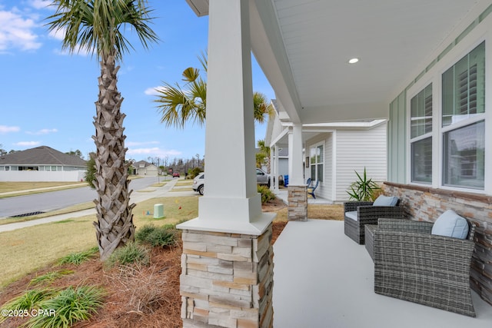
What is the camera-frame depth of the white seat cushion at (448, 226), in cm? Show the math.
Edge pixels: (431, 228), (469, 228)
True size across the view ≈ 35.6 cm
Size in the image = 469 - 431 = 38 px
Focal length ≈ 220 px
Depth = focal length × true size / size in the image = 220 × 35.6 / 38 = 206.1 cm
